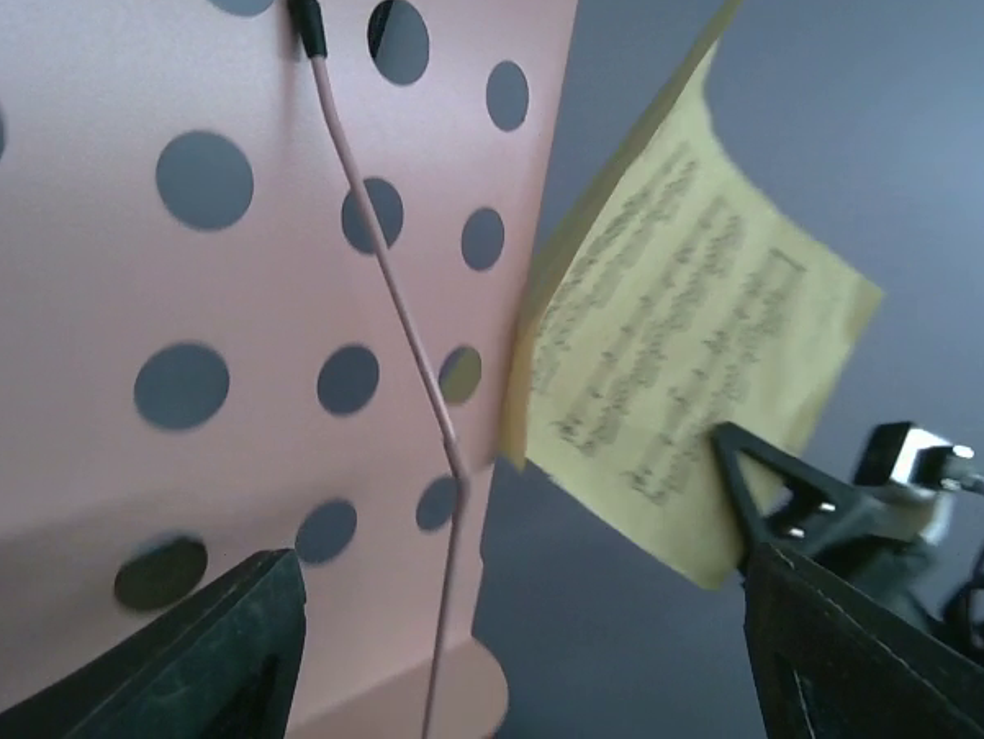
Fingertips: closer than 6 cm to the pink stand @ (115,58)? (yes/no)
no
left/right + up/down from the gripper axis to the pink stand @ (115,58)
left by 7.5 cm, up by 7.1 cm
